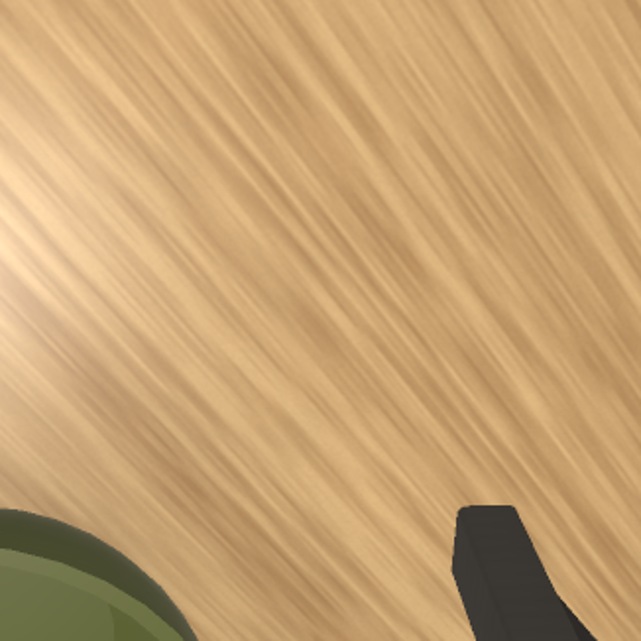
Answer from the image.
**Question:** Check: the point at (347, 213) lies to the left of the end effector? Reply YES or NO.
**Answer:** NO

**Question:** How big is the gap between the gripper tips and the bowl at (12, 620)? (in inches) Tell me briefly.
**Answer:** approx 2.9 inches

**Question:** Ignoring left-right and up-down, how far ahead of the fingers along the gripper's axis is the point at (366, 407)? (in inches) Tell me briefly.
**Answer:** Still 2.0 inches.

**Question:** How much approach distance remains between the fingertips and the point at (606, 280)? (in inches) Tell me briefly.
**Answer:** About 2.0 inches along the axis.

